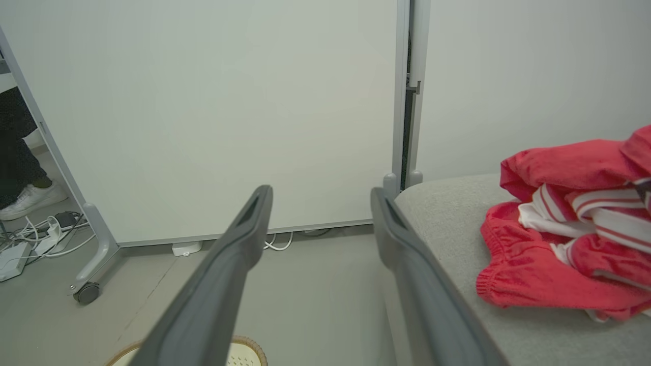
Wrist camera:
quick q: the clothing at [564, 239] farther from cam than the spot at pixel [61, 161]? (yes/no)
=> No
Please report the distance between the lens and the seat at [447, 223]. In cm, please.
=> 35.6 cm
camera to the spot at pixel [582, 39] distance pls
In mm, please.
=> 600 mm
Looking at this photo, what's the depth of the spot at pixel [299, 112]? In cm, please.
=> 66.6 cm
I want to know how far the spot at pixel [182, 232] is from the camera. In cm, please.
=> 82.6 cm
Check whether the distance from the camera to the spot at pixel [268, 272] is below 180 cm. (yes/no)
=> Yes
